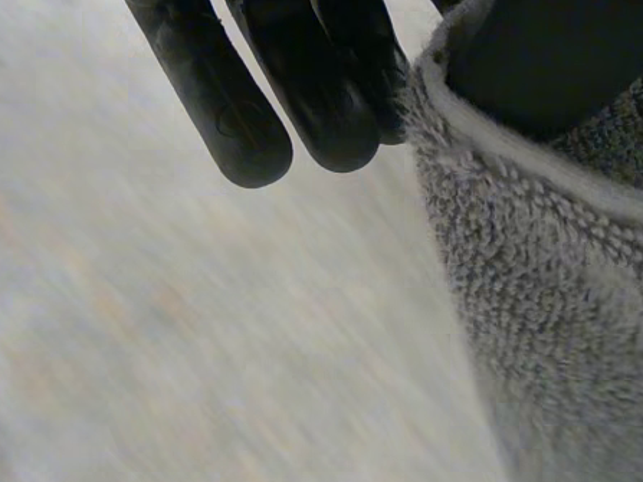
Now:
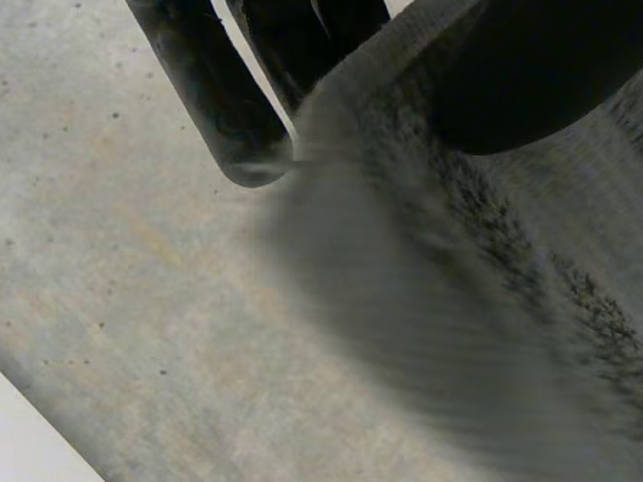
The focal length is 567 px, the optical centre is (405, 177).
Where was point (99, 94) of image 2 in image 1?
out of view
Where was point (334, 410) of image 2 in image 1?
[150, 449]
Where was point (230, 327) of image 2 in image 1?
[53, 325]
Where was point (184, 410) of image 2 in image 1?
out of view
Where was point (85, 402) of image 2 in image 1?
out of view
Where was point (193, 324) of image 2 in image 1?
[8, 312]
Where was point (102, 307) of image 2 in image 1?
out of view
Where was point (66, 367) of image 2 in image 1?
out of view
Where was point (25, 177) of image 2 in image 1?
out of view
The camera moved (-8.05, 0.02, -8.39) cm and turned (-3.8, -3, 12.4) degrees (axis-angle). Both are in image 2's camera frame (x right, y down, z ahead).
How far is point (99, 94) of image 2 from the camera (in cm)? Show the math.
Match in image 1: out of view, so can't triangulate
Depth by eye ≈ 72.4 cm
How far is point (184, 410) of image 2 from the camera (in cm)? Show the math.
Match in image 1: out of view, so can't triangulate
Depth by eye ≈ 66.1 cm
